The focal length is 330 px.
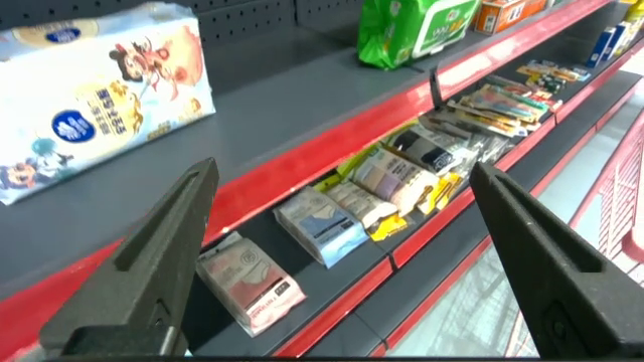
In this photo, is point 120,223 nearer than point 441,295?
Yes

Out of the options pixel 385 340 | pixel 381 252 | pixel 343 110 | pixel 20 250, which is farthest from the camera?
pixel 385 340

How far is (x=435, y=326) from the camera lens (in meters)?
1.133

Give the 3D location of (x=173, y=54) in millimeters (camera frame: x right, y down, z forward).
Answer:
(-137, -127, 316)

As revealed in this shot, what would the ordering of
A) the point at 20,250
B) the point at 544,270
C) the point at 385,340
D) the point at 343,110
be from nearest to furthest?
the point at 544,270 → the point at 20,250 → the point at 343,110 → the point at 385,340

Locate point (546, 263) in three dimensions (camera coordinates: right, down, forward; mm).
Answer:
(61, 20, 88)

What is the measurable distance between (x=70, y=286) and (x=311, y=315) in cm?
47.0

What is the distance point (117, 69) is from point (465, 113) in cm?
105.5

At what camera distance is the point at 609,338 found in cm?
6.8

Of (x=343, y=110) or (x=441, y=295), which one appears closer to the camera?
(x=343, y=110)

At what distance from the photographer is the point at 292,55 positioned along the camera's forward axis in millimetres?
519

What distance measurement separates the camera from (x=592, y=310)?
0.238ft

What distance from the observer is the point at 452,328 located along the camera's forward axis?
44.54 inches

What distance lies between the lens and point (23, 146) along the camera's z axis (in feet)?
0.921

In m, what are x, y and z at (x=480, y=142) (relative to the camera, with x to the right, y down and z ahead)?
(0.465, -0.130, 0.937)

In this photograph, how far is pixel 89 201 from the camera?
0.966 feet

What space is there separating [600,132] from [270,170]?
7.659ft

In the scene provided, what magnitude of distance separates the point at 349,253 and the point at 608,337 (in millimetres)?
686

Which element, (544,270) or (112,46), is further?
(112,46)

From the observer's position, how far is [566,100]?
119.2 cm

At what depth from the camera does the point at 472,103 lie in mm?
1139

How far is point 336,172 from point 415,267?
1.562 ft

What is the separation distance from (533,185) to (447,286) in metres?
0.640
